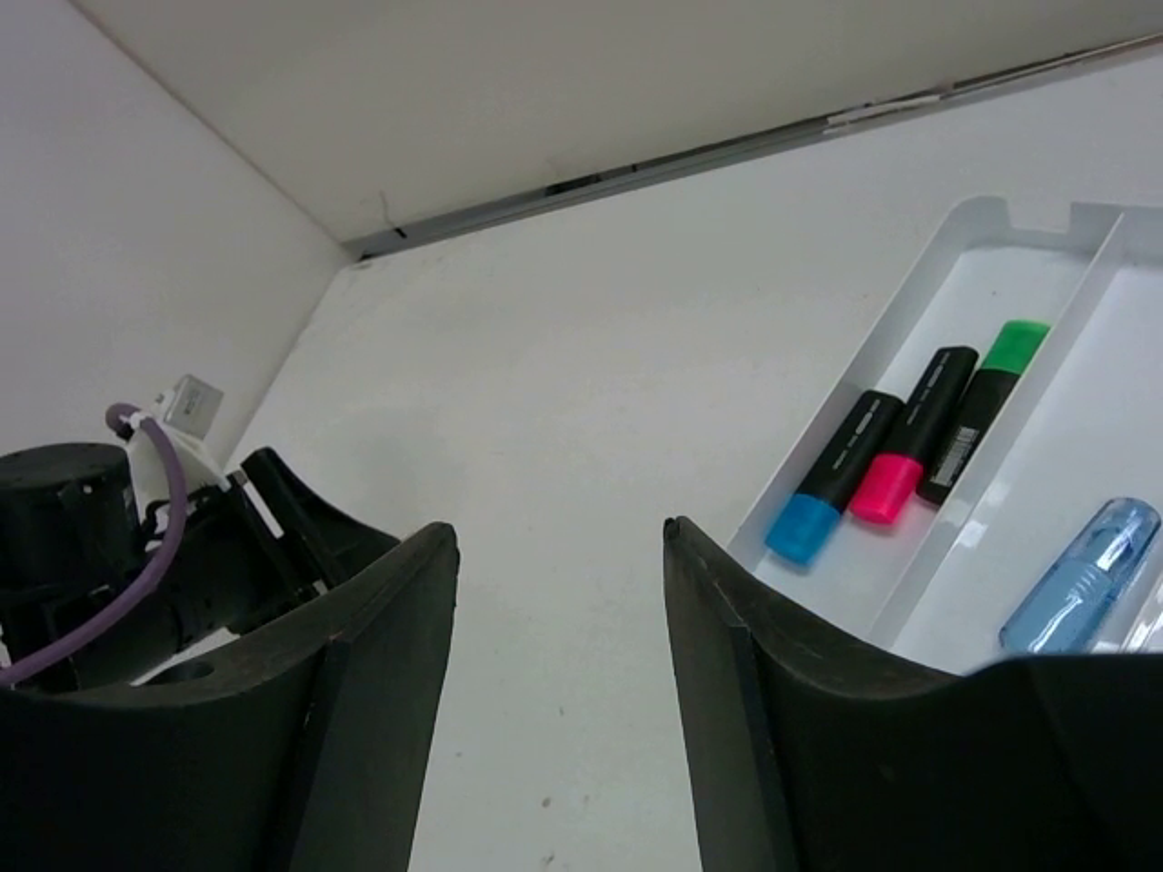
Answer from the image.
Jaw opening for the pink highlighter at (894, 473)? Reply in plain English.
Approximately 2.3 cm.
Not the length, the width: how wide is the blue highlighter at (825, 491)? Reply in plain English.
My estimate is 2.5 cm.
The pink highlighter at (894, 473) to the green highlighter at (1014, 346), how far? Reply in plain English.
Straight line: 8.8 cm.
